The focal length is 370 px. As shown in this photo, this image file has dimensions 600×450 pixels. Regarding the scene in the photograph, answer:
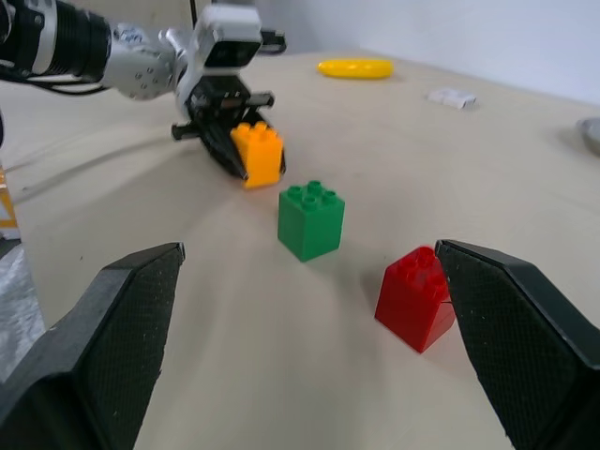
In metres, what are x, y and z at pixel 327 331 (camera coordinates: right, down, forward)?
(0.018, 0.057, 0.195)

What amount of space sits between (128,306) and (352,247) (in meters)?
0.201

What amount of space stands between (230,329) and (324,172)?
196mm

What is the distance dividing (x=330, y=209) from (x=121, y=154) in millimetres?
241

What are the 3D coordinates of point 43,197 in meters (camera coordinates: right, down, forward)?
(-0.198, -0.021, 0.292)

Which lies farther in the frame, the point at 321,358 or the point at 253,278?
the point at 253,278

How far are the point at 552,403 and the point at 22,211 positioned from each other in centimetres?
32.7

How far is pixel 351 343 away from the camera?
0.621ft

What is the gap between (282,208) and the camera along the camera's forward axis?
0.245m

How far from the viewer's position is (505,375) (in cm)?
7.2

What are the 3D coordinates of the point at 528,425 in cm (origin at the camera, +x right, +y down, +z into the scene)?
(4.2, 3.6, 6.5)

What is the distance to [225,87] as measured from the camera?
0.318 metres

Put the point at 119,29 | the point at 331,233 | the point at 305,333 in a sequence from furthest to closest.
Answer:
the point at 119,29 → the point at 331,233 → the point at 305,333

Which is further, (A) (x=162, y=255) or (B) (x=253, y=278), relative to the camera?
(B) (x=253, y=278)

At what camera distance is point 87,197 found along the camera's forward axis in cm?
29.5

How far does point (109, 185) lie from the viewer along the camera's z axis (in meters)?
0.312

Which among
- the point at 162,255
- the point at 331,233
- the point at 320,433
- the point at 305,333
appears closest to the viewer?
the point at 162,255

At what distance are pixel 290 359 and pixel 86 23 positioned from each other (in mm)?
293

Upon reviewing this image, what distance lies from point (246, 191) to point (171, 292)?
8.84 inches

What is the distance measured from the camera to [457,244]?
96 millimetres

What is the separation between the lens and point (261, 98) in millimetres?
345

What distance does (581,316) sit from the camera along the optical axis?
0.063m

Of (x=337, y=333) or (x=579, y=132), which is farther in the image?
(x=579, y=132)
